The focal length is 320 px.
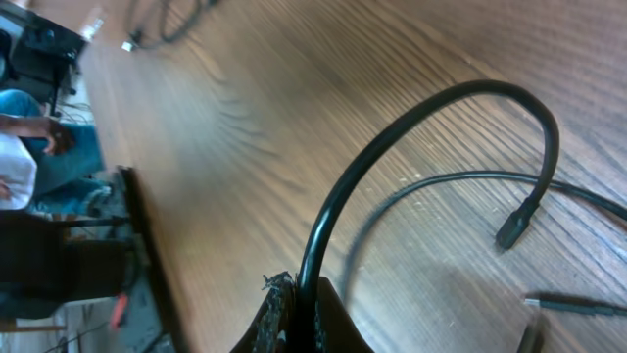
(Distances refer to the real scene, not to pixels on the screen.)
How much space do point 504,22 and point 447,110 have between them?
0.226 ft

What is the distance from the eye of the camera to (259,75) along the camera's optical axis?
0.345 m

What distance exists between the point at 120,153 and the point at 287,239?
0.367 meters

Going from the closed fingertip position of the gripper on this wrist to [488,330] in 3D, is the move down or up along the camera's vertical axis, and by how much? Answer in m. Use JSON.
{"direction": "down", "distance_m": 0.057}

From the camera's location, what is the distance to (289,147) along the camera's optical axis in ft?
0.987

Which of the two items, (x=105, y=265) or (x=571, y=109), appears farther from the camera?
(x=105, y=265)

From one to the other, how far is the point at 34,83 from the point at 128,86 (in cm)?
310.9

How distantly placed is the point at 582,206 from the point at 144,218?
1.480ft

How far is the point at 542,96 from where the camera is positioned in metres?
0.194

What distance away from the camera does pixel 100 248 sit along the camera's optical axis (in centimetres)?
33.7

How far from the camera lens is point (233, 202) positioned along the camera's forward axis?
0.330m

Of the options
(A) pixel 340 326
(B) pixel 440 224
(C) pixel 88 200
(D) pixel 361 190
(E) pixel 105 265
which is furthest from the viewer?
(C) pixel 88 200

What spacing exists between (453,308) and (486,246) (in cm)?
4.4

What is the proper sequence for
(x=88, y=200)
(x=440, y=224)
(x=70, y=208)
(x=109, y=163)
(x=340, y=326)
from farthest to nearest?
(x=70, y=208) > (x=109, y=163) > (x=88, y=200) > (x=440, y=224) > (x=340, y=326)

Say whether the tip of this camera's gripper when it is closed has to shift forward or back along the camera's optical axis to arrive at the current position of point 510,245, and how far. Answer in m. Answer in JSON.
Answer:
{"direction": "forward", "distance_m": 0.093}

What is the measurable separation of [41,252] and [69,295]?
2.16 inches

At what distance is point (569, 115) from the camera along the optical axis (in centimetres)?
18.5

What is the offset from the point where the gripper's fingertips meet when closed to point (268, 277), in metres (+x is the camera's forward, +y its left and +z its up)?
(0.191, 0.037, -0.057)

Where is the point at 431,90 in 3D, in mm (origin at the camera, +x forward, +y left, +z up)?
(234, -89, 62)

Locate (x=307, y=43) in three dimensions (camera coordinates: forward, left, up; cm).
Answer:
(31.4, 0.4, 13.0)

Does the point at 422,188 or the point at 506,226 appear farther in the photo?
the point at 422,188

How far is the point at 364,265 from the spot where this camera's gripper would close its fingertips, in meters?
0.152

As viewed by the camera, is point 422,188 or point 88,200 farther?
point 88,200

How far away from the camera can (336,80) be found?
28.5cm

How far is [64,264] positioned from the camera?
29.9 centimetres

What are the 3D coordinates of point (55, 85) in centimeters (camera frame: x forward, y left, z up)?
(283.9, 230.3, 80.6)

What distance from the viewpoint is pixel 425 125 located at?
23.2 cm
